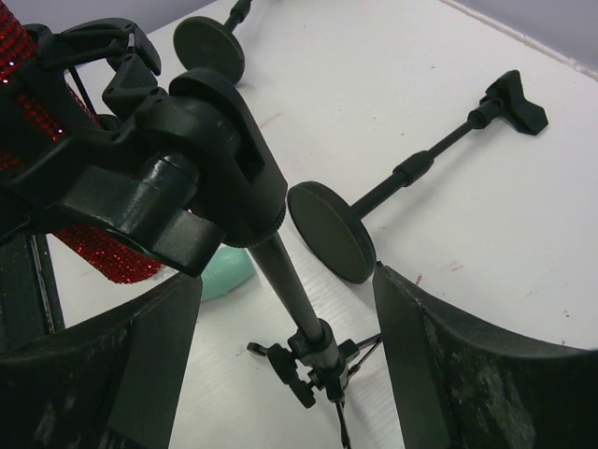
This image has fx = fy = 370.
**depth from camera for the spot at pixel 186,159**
9.9 cm

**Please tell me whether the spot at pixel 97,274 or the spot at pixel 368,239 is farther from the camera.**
The spot at pixel 97,274

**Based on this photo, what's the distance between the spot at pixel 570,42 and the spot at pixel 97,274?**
67.8 cm

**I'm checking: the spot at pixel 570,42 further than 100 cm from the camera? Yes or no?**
No

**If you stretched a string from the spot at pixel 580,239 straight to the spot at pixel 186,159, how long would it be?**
40.2 cm

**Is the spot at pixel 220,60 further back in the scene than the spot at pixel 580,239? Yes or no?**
Yes

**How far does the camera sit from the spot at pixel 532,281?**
34.5 cm

